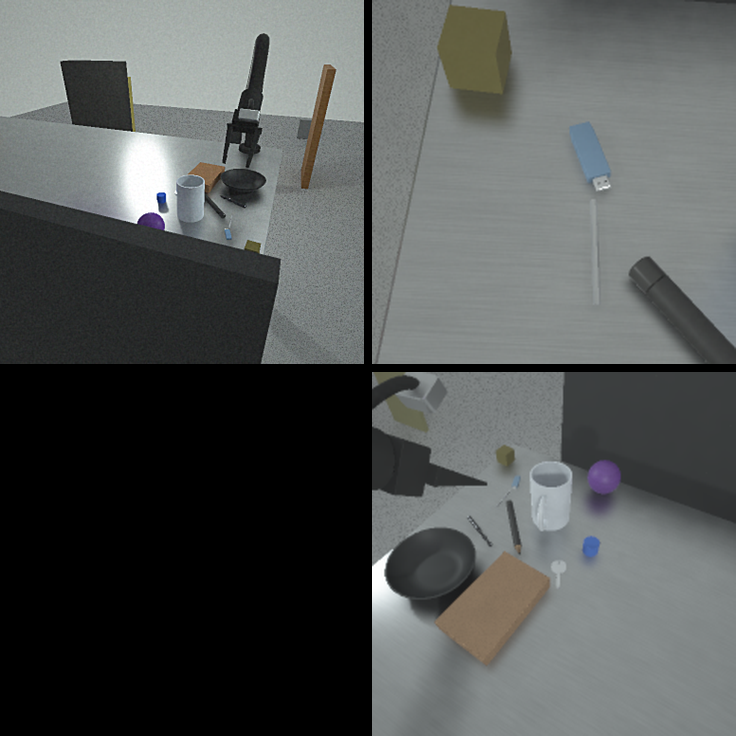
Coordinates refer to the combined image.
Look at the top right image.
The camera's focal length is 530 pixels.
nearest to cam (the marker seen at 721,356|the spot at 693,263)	The marker seen at 721,356.
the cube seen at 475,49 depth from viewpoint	286 mm.
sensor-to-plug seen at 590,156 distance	279 mm.
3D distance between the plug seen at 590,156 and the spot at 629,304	81 mm.
